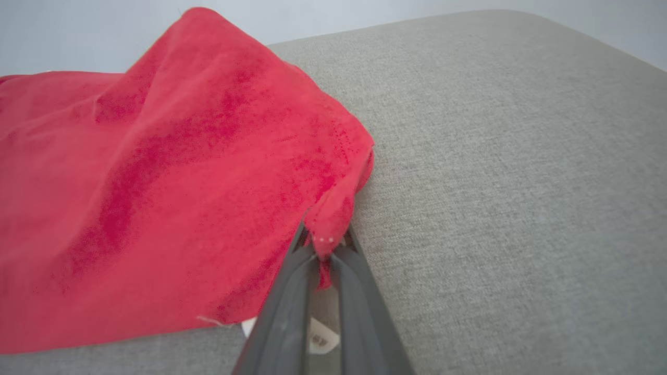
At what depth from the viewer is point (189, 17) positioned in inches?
6.09

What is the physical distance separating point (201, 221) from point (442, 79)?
19.1 cm

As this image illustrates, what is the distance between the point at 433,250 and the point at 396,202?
0.029 metres

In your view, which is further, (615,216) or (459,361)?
(615,216)

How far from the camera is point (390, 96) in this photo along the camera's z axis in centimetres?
18.3

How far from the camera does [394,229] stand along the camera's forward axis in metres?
0.117

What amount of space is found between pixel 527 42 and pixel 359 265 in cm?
28.2

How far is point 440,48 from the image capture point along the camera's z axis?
0.759 ft

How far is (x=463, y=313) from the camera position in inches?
3.74

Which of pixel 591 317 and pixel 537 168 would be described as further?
pixel 537 168

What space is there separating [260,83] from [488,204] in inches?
5.45

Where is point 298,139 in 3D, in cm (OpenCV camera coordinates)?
(-2.0, -3.6, 13.7)

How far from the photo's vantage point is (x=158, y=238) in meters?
0.115

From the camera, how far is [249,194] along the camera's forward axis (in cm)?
12.1

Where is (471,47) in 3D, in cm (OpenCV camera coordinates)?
(12.4, -14.6, 22.7)

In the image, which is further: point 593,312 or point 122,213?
point 122,213

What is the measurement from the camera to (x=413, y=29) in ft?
0.908
